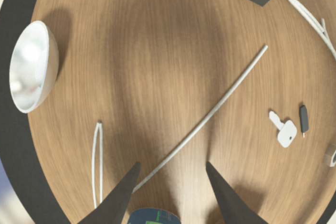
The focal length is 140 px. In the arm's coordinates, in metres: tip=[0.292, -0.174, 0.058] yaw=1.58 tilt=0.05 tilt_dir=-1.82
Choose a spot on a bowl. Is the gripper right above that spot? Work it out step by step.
Bowl: at (33, 66)
Where the gripper would land: (173, 164)
Offset right in the picture ≈ -0.180 m
Offset up in the picture ≈ 0.108 m
Picture right, in the arm's axes = (cos(yaw), sin(yaw)) = (cos(1.58), sin(1.58)) = (-0.009, 1.000)
Picture up, in the arm's axes = (-sin(yaw), cos(yaw)) = (-1.000, -0.009)
Move = offset right * picture right + offset up * picture up = -0.180 * (-0.009, 1.000) + 0.108 * (-1.000, -0.009) = (-0.106, -0.181) m
Target = tip + move = (0.292, -0.174) + (-0.106, -0.181) = (0.186, -0.355) m
Distance to move = sqrt((-0.106)^2 + (-0.181)^2) = 0.210 m
Lined up (within 0.02 m)? 0.210 >= 0.02, so no
